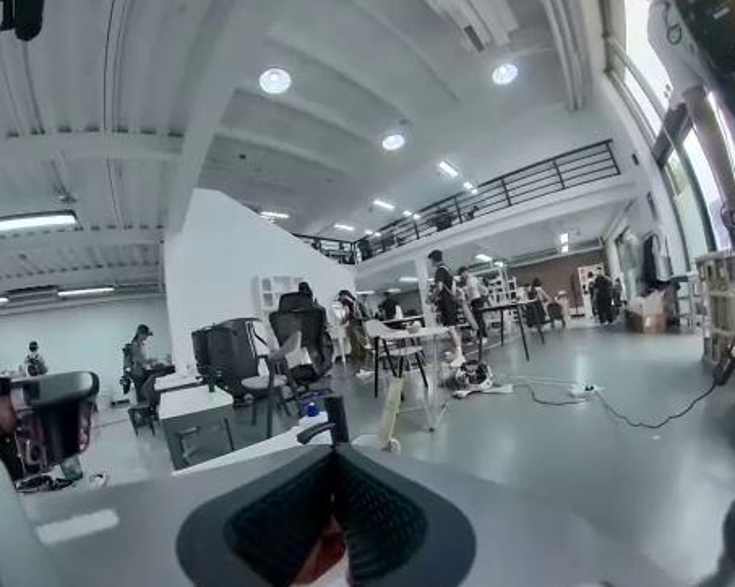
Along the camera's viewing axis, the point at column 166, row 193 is 2.22m out.
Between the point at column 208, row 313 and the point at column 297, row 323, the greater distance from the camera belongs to the point at column 208, row 313.
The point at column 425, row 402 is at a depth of 2.00m.
